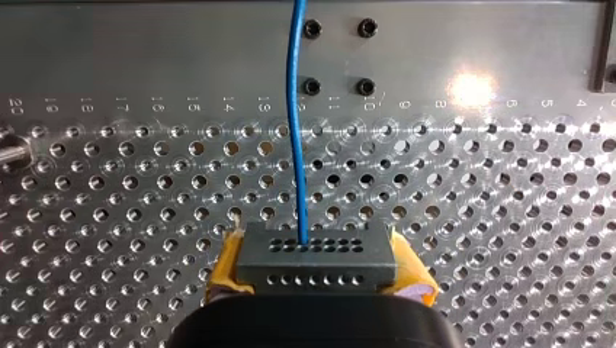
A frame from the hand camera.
<question>How far is the bench located at 471,218 from me, looking through this camera (inches)? No need to be exact.</question>
<answer>11</answer>
<question>Need depth of the point at 363,160 from the camera. (Unit: inches) No need to be exact.</question>
<answer>10</answer>
<question>How far is the point at 86,332 from where the picture was taken (inches)? No need to be exact.</question>
<answer>11</answer>
